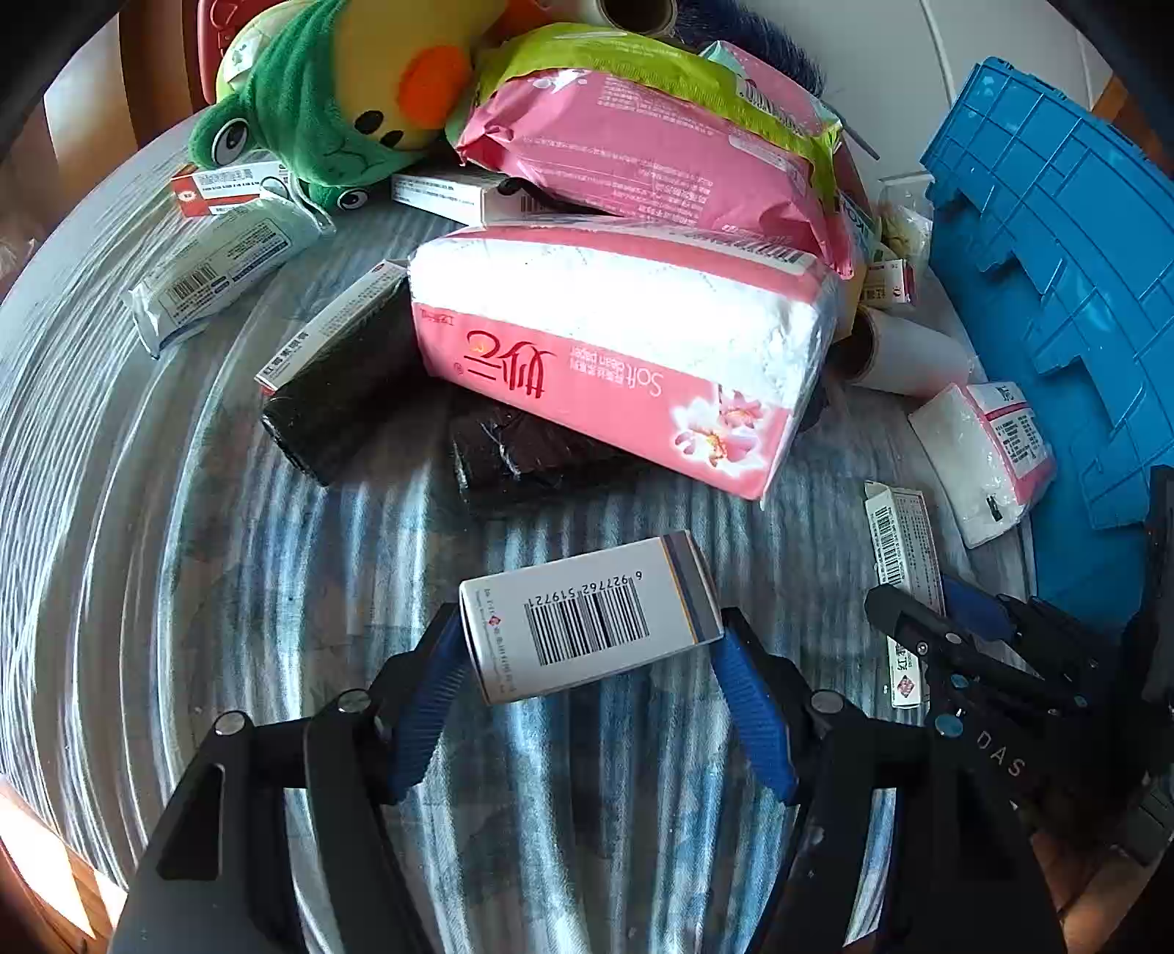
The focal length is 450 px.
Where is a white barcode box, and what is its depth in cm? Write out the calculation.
Pixel: (572, 621)
Opposite edges: (576, 556), (604, 676)
Apparent span = sqrt((604 - 576)^2 + (676 - 556)^2) = 123 px
Actual span: about 2.9 cm
Distance from the camera = focal length * actual span / apparent span = 450 * 2.9 / 123 = 10.6 cm
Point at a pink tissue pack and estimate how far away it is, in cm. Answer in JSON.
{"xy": [679, 346], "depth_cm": 9.0}
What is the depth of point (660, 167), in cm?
11.8
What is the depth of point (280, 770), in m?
0.06
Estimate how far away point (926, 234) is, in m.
0.21
